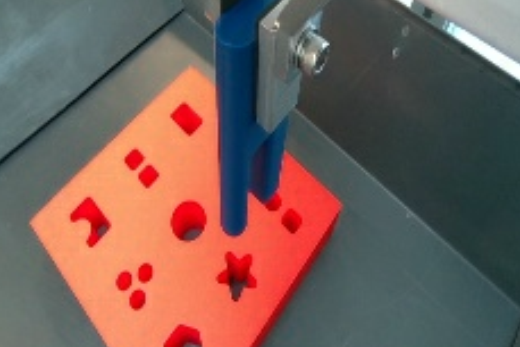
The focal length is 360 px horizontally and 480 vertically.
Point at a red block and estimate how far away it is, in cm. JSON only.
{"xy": [169, 248], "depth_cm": 34.6}
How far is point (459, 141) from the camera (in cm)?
35.4
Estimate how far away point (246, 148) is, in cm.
15.1
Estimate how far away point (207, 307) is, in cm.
32.2
